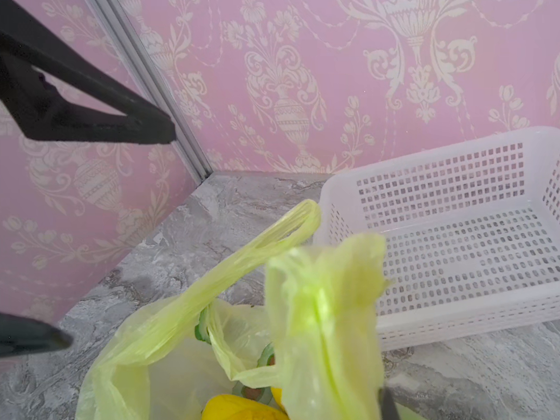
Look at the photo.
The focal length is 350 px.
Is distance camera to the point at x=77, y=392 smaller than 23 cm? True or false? false
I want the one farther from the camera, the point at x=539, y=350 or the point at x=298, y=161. the point at x=298, y=161
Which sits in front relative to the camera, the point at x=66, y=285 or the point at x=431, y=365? the point at x=431, y=365
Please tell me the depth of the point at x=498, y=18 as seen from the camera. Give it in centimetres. 41.6 cm
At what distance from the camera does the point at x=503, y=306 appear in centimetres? 27.2 cm
